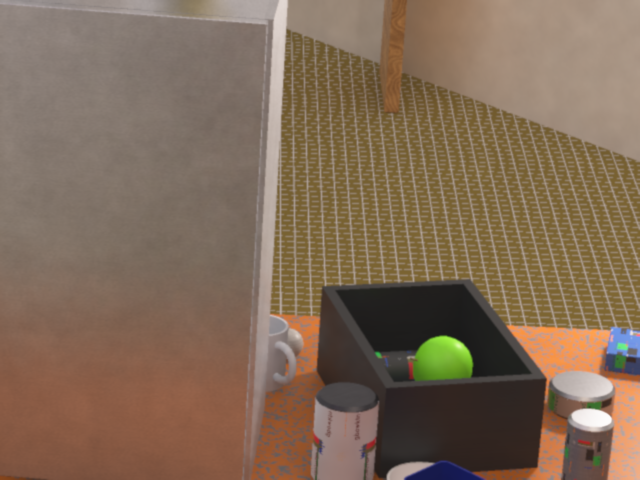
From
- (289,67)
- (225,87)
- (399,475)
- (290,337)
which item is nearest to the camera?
(225,87)

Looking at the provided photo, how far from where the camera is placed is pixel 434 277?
5.123 metres

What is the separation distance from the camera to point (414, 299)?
3116 millimetres

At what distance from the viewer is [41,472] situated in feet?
9.214

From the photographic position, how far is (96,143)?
265.1cm

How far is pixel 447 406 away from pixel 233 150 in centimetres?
43.8

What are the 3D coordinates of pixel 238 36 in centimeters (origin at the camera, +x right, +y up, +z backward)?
(-8.8, 21.9, -259.4)

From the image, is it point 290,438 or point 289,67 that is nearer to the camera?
point 290,438

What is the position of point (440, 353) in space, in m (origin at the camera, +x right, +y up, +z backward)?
(0.146, -0.137, -2.911)

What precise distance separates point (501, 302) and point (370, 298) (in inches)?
76.68

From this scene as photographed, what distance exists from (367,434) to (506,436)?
0.186m

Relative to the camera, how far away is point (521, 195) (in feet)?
18.393

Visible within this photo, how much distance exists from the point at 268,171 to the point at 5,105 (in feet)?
1.001

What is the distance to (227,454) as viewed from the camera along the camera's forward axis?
9.134 ft

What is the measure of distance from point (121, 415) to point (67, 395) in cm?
6.6

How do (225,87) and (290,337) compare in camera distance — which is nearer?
(225,87)

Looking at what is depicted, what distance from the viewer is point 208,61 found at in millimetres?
2607

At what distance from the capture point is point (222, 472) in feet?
9.164

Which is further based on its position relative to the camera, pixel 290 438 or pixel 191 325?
pixel 290 438

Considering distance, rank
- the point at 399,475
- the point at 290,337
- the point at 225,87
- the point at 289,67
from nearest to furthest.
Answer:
the point at 225,87
the point at 399,475
the point at 290,337
the point at 289,67

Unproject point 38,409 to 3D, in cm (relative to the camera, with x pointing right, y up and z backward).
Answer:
(-32.4, -19.5, -277.8)

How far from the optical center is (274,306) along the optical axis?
194.17 inches

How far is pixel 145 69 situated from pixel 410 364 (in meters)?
0.628
